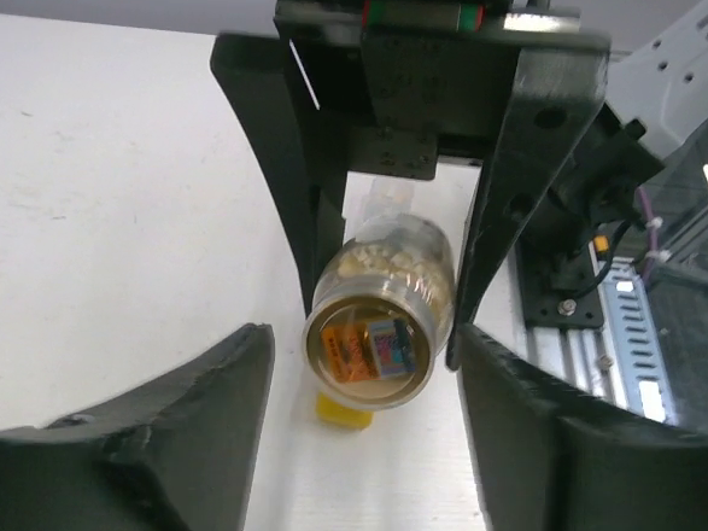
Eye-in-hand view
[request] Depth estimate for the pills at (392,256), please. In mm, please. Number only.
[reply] 155
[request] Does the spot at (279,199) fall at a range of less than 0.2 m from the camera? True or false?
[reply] True
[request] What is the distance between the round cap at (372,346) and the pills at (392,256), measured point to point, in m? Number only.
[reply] 0.034
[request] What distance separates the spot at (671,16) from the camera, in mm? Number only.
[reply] 568
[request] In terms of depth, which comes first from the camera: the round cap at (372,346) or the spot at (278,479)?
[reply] round cap at (372,346)
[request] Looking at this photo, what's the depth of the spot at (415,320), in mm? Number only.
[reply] 131
